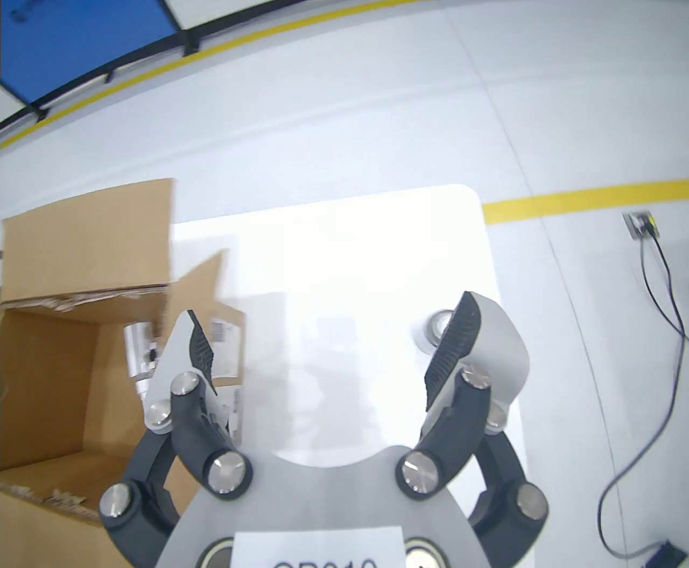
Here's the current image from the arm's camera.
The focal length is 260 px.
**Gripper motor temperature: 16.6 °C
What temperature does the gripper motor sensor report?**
The gripper motor temperature is 16.6 °C.

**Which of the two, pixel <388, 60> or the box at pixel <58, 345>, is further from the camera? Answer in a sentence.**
Seen from the camera, of pixel <388, 60> and the box at pixel <58, 345> the further one is pixel <388, 60>.

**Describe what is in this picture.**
A two-fingered robot gripper hangs over a white table with an open cardboard box on the left and a small round item on the right, with a pale floor marked by yellow lines around it.

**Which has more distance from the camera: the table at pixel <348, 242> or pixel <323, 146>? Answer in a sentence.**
Of the pair pixel <323, 146> and the table at pixel <348, 242>, the one farther out is pixel <323, 146>.

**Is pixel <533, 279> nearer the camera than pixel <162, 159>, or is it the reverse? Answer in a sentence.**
Pixel <533, 279> and pixel <162, 159> differ in depth, and the closer of them is pixel <533, 279>.

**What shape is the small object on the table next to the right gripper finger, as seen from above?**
Round

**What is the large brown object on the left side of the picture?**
An open cardboard box

